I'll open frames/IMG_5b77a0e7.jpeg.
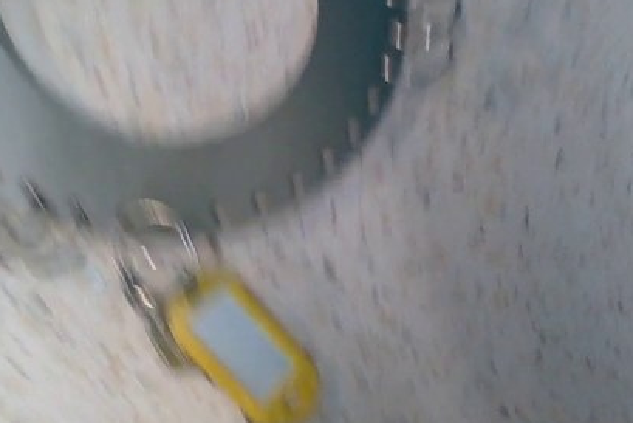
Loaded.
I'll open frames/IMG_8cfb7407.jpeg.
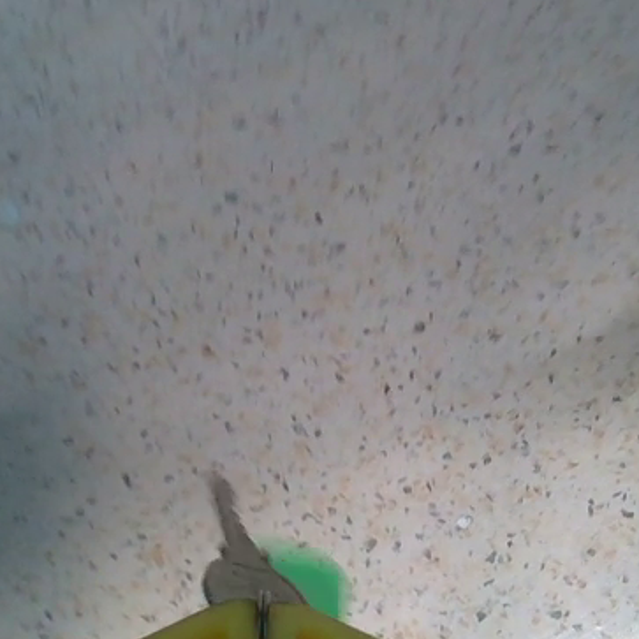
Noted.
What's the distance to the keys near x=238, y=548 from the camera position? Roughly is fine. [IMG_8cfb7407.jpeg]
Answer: 208 mm.
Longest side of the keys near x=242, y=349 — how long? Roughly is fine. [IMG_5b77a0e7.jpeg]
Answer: 68 mm.
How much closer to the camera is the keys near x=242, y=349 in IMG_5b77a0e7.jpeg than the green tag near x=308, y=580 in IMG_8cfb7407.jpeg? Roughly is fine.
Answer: 43 mm.
